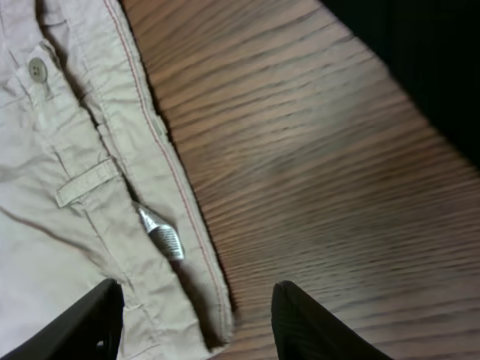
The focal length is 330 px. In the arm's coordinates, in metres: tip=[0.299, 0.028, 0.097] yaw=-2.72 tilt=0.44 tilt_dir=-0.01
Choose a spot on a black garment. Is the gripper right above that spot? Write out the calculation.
Black garment: pixel (444, 43)
Where the gripper would land: (268, 197)
Error right in the picture ≈ 0.071 m
Error up in the picture ≈ 0.079 m
Picture right, in the arm's axes = (cos(yaw), sin(yaw)) = (cos(-2.72), sin(-2.72)) = (-0.912, -0.409)
Picture up, in the arm's axes = (-sin(yaw), cos(yaw)) = (0.409, -0.912)
Move = error right · picture right + error up · picture up = 0.071 · (-0.912, -0.409) + 0.079 · (0.409, -0.912) = (-0.032, -0.101) m
Target = tip + move = (0.299, 0.028) + (-0.032, -0.101) = (0.267, -0.073) m
Length of the move = √((-0.032)² + (-0.101)²) = 0.106 m
Lined up (within 0.02 m)? 0.106 ≥ 0.02, so no
